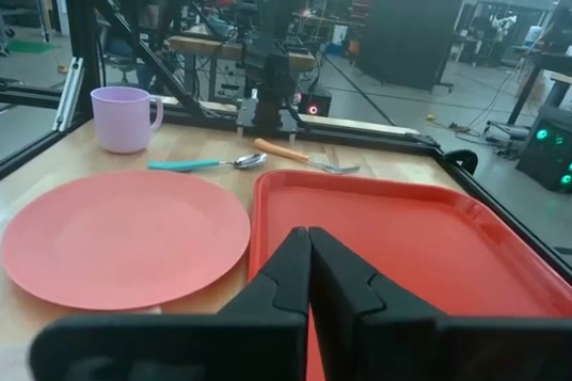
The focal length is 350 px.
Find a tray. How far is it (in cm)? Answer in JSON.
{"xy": [434, 239], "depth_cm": 45.7}
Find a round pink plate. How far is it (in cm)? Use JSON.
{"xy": [130, 236], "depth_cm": 37.9}
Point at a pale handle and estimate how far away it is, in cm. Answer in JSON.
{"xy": [264, 145], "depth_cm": 64.4}
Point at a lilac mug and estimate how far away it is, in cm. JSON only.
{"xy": [123, 128], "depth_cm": 54.4}
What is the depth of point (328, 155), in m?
0.667
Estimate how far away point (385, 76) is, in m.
5.068
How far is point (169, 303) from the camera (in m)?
0.305
